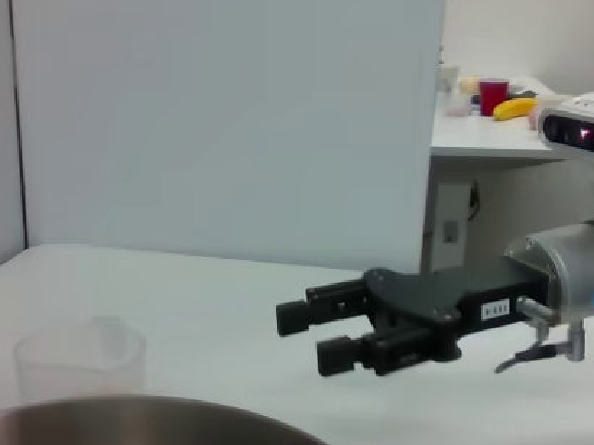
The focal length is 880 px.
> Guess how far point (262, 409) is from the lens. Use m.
approximately 0.572m
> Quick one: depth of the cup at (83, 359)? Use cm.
approximately 48.6cm
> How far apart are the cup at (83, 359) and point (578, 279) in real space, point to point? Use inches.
approximately 10.5in
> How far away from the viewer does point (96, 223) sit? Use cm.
approximately 87.6cm
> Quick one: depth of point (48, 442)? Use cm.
approximately 37.5cm
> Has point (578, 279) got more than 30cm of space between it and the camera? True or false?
true
